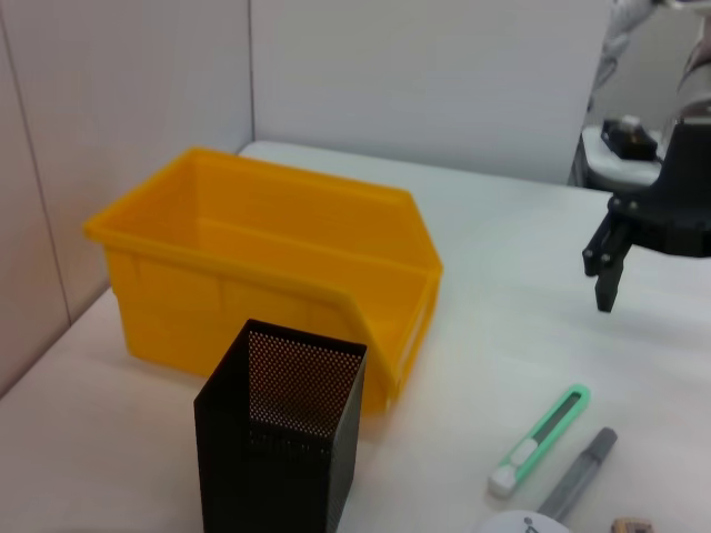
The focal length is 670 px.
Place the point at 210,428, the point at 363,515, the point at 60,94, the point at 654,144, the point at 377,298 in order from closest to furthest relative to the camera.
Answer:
the point at 210,428
the point at 363,515
the point at 60,94
the point at 377,298
the point at 654,144

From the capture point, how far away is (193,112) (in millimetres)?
697

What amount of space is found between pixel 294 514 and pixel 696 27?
2.23 meters

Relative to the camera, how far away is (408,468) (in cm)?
44.3

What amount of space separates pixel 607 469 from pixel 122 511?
0.31 metres

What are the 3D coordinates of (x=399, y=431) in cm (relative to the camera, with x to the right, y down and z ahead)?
(3.5, 11.2, 46.8)

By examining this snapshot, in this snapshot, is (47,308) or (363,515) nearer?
(363,515)

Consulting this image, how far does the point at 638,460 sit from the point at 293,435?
26.5 cm

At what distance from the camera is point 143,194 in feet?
1.60

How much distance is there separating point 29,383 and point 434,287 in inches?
11.95

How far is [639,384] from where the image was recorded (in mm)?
521

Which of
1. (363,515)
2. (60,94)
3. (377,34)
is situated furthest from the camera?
(377,34)

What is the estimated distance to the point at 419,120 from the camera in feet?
2.72

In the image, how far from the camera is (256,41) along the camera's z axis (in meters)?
0.81

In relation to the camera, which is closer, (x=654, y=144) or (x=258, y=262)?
(x=258, y=262)

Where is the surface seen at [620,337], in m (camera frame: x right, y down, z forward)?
(0.226, 0.057, 0.568)

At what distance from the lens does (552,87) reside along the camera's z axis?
0.78m

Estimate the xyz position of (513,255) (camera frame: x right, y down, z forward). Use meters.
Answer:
(0.162, -0.013, 0.664)

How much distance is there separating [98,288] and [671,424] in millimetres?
462

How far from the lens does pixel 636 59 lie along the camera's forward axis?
2.20 meters

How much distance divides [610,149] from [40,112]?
1905 mm

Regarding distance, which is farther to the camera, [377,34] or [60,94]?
[377,34]

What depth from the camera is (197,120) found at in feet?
2.31
